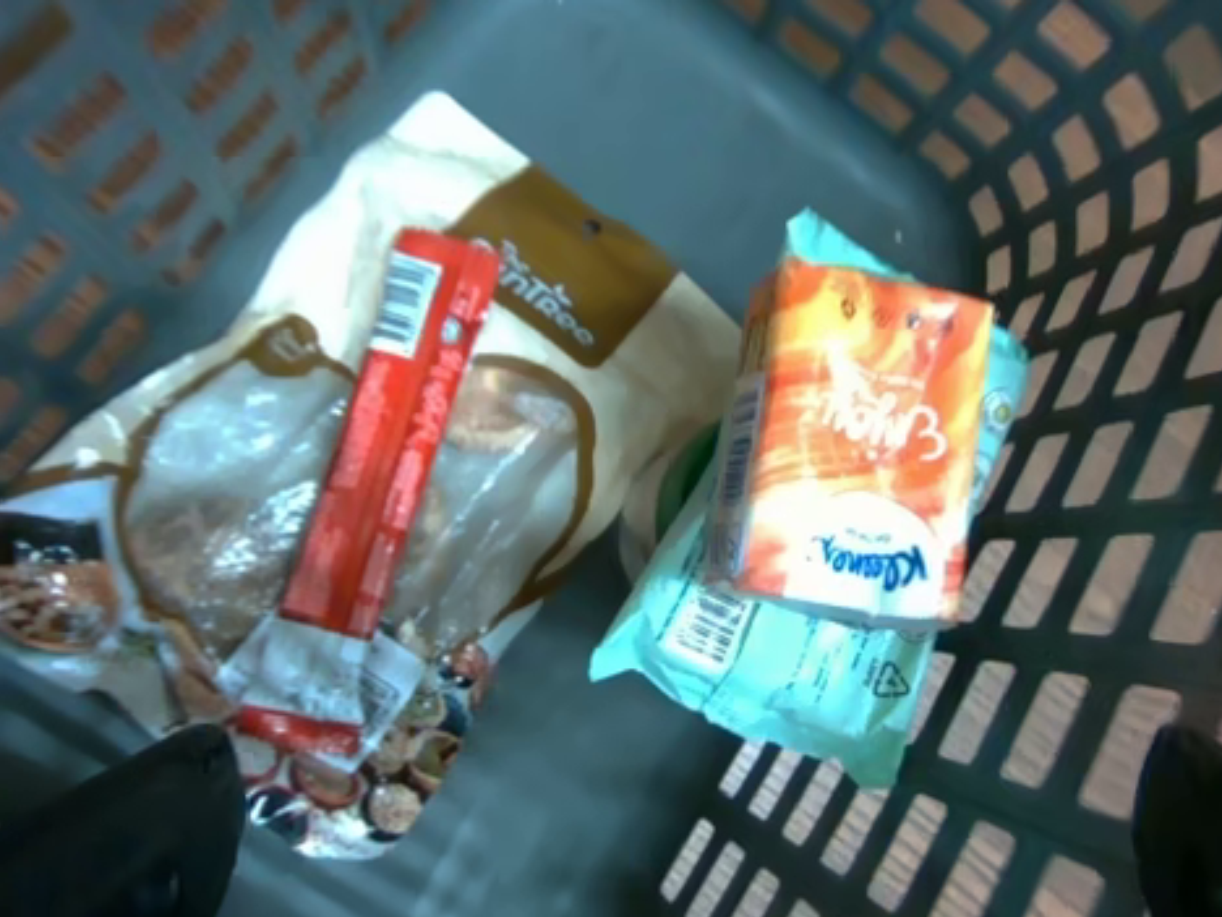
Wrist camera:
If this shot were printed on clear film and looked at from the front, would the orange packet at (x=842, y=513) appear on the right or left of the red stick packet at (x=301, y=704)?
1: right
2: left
1
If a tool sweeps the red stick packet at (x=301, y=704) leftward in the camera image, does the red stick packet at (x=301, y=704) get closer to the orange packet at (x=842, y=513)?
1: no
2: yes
1
